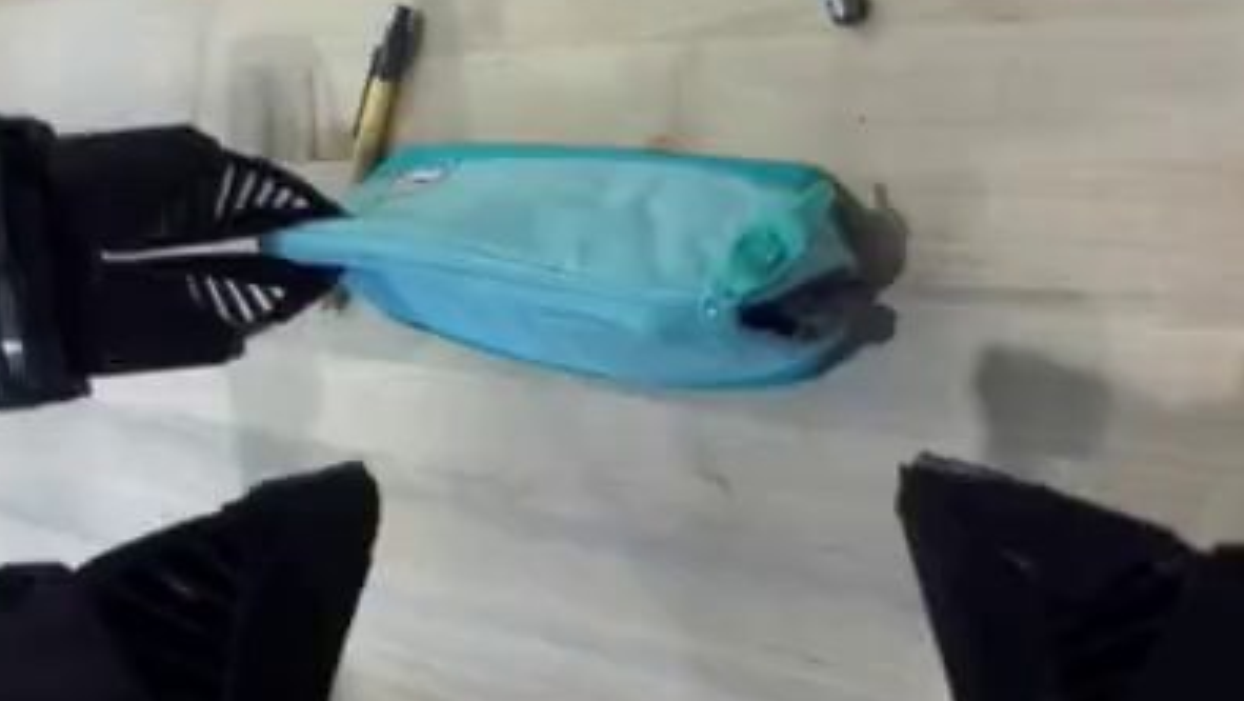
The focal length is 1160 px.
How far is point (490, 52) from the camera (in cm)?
49.0
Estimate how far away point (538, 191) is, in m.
0.394
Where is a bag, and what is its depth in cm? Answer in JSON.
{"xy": [639, 266], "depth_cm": 35.8}
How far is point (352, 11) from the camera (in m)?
0.534
